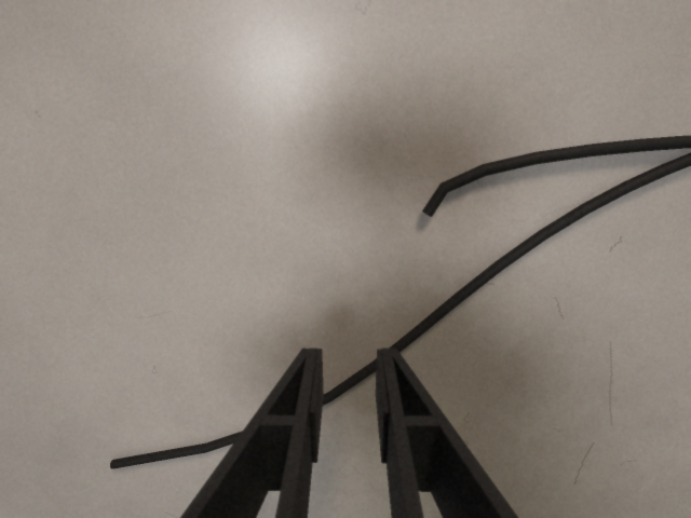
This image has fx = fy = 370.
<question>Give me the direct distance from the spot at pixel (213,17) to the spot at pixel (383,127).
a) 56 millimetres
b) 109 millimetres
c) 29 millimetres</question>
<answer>a</answer>
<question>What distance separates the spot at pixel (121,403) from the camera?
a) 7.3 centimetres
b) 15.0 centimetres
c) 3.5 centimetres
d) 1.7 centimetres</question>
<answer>b</answer>
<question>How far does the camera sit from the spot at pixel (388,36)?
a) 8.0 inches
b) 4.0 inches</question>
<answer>b</answer>
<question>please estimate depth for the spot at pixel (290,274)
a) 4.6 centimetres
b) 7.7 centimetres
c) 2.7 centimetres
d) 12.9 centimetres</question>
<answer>d</answer>
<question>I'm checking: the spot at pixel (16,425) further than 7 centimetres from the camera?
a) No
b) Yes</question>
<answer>b</answer>
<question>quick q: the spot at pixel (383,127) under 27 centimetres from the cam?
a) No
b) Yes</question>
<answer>b</answer>
